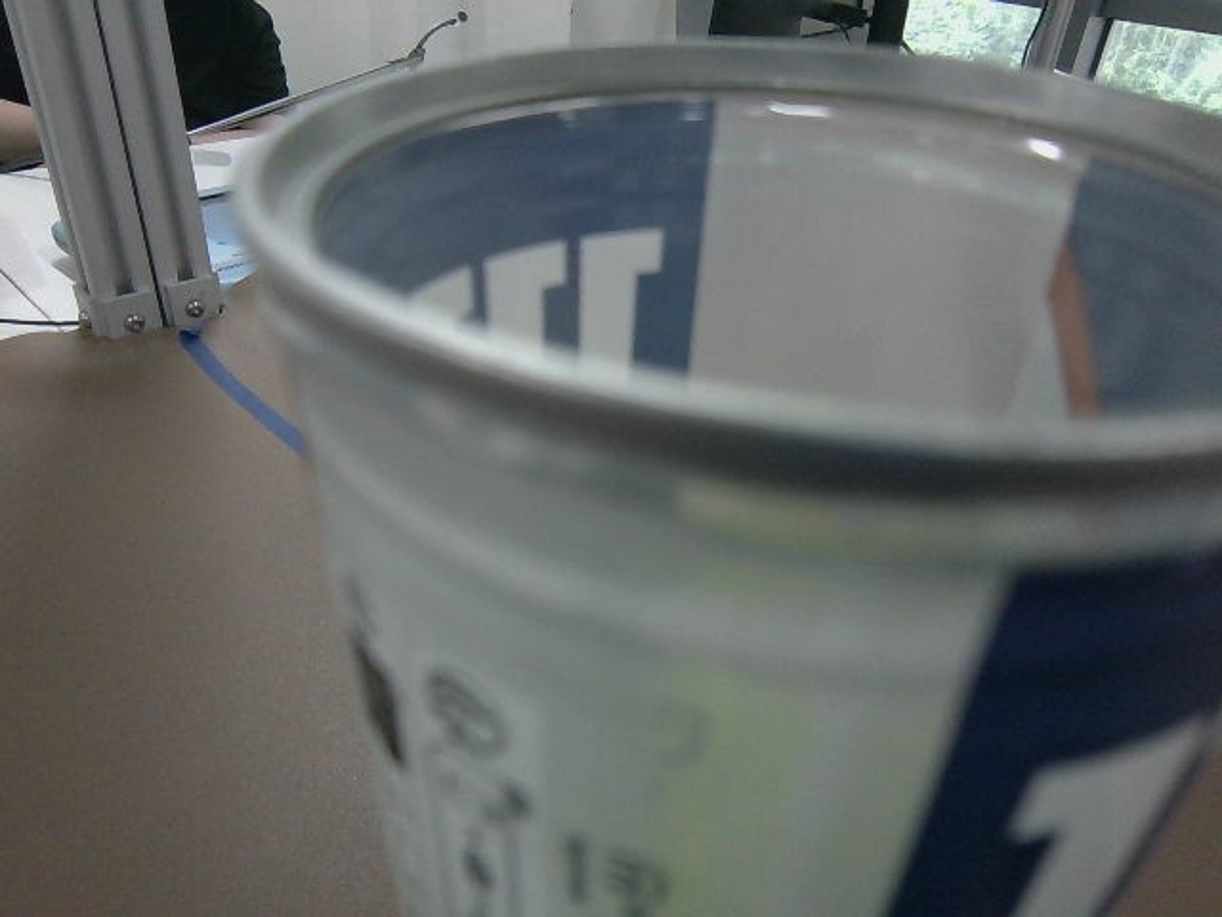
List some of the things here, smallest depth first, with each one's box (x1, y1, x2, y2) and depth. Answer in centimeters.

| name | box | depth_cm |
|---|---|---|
| aluminum extrusion post | [4, 0, 221, 338] | 41.4 |
| blue tape strip | [179, 331, 307, 457] | 48.0 |

